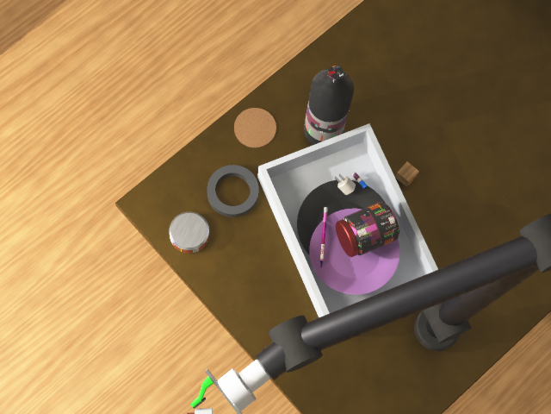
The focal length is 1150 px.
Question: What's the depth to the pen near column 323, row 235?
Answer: 2.4 meters

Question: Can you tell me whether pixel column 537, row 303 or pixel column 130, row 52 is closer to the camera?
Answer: Pixel column 537, row 303

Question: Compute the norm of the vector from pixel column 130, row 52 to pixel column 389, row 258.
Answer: 1.2 meters

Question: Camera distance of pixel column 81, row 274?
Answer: 3.1 meters

